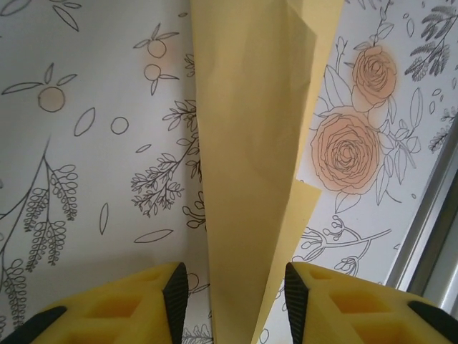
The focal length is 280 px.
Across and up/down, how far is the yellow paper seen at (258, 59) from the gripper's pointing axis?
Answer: Right by 8 millimetres, up by 64 millimetres.
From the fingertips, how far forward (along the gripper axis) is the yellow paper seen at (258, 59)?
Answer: Approximately 43 millimetres.
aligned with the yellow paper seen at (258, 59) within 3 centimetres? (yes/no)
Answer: No.
